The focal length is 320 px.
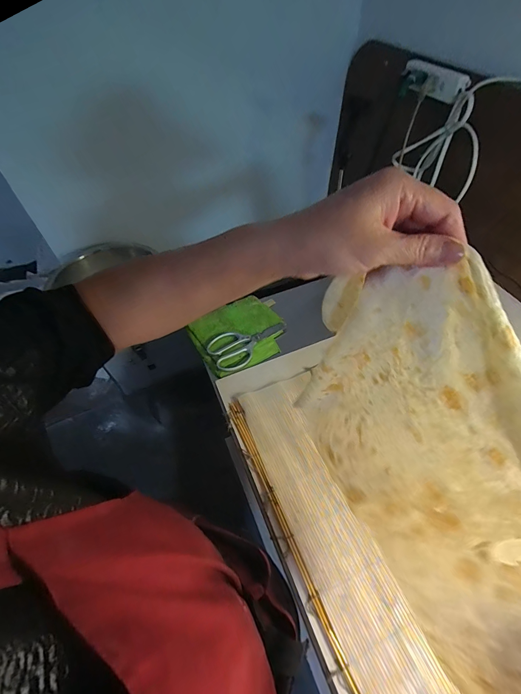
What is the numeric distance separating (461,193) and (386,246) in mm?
851

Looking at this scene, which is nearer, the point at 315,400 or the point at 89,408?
the point at 315,400

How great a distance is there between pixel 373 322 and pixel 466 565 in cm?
22.8

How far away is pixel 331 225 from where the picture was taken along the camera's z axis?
21.6 cm

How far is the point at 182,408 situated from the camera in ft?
5.523

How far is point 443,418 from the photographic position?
10.73 inches

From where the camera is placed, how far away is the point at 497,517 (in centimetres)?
25.8

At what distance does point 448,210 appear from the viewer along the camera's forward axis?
0.711 feet

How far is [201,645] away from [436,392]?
24.8cm

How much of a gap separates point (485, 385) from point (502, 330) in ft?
0.150

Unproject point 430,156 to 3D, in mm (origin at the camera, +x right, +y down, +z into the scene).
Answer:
(499, -559, 939)

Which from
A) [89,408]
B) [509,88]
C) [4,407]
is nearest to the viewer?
[4,407]

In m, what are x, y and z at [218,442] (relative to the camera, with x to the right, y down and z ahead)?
(-0.227, 0.520, 1.738)

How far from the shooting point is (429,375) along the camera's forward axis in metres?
0.266

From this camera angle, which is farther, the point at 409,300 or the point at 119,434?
the point at 119,434

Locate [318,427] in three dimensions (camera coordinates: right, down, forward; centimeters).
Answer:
(8.8, 12.1, 48.3)

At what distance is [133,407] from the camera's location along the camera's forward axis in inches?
65.30

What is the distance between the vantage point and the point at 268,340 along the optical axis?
793 millimetres

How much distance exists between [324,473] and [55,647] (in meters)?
0.493

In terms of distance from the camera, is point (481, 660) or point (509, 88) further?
point (509, 88)

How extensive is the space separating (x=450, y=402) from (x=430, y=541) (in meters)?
0.164

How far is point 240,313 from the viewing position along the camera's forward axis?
0.838 meters

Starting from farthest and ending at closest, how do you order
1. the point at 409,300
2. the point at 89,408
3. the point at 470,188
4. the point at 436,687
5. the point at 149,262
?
the point at 89,408
the point at 470,188
the point at 436,687
the point at 149,262
the point at 409,300
